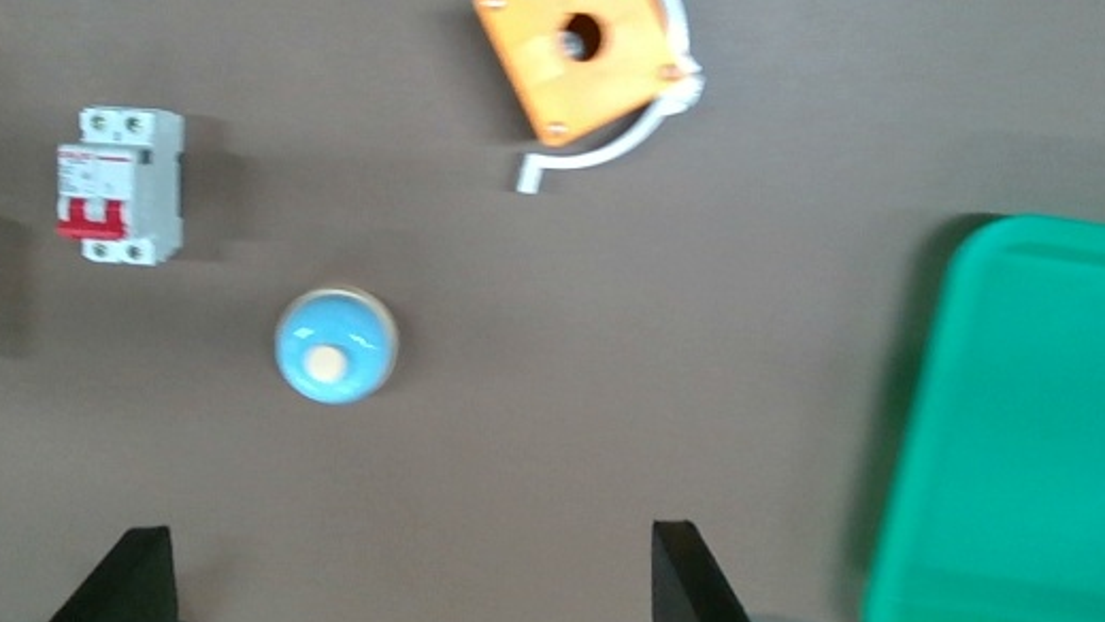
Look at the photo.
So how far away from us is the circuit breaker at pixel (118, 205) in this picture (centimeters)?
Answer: 38.9 centimeters
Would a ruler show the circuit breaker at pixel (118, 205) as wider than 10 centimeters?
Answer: no
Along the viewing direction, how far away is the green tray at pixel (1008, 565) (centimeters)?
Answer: 47.9 centimeters
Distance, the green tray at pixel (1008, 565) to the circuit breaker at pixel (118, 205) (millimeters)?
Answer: 534 millimeters
